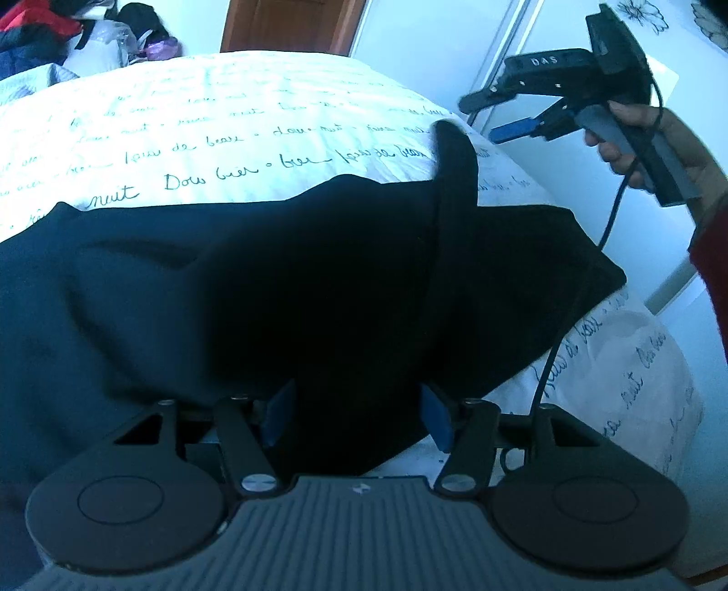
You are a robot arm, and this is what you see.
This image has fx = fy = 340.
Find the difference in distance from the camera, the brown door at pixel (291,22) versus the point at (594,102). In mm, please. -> around 1418 mm
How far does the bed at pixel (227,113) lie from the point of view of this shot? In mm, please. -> around 325 mm
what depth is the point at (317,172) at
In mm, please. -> around 283 mm
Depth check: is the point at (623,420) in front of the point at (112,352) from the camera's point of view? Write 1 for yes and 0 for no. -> 0
